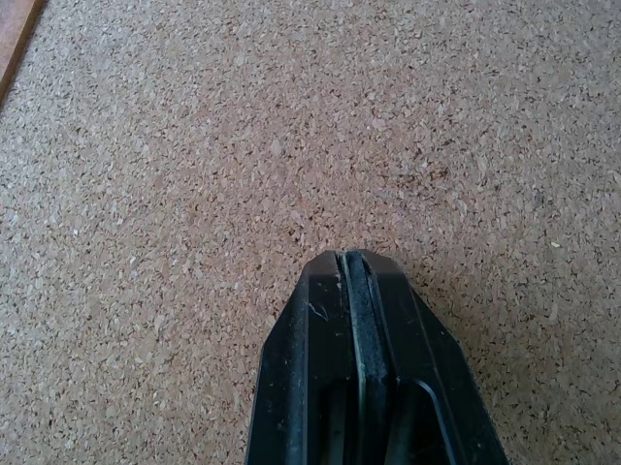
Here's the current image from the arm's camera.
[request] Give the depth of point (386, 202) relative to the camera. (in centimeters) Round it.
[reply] 11 centimeters
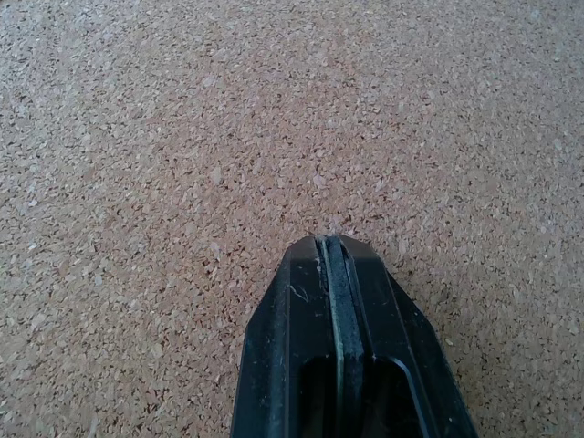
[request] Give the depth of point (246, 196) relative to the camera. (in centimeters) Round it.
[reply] 11 centimeters
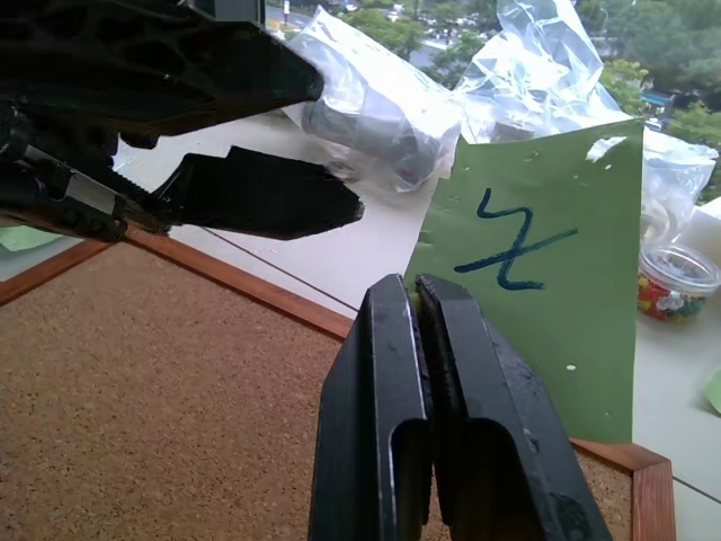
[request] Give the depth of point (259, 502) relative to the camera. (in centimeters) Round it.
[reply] 19 centimeters
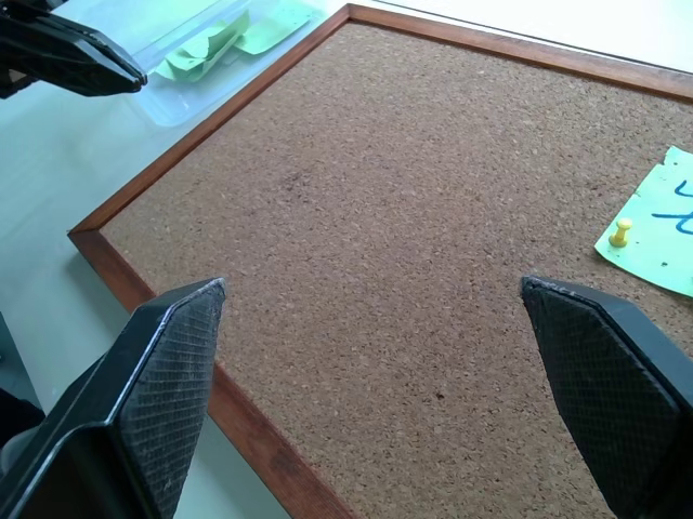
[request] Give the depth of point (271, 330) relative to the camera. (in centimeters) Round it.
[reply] 21 centimeters
